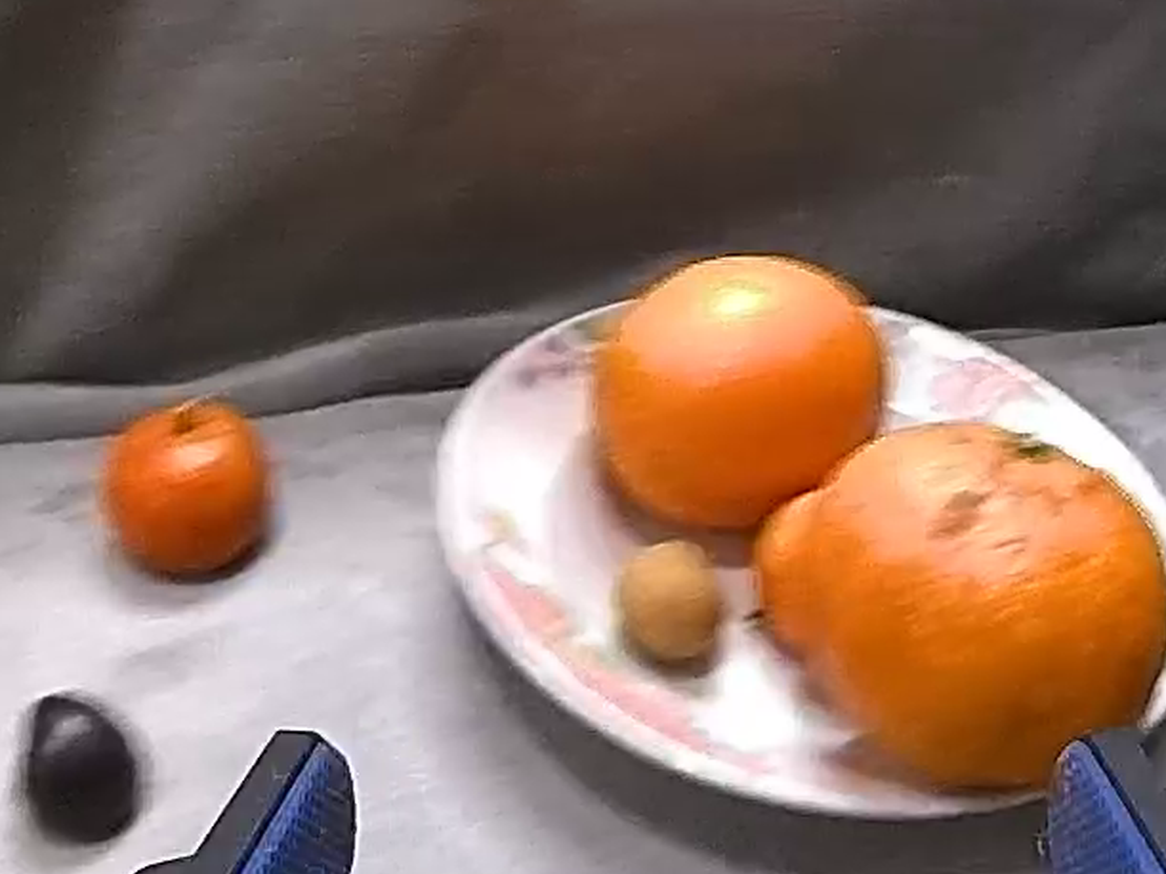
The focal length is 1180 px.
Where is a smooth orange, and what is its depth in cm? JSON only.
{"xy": [737, 388], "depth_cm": 25.9}
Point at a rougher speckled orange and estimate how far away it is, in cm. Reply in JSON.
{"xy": [976, 607], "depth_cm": 18.4}
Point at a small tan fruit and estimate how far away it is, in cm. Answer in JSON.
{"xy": [670, 603], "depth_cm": 24.6}
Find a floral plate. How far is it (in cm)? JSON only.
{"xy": [537, 584], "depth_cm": 24.4}
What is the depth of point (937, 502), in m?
0.194
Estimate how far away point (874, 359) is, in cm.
27.7
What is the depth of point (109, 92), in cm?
25.7
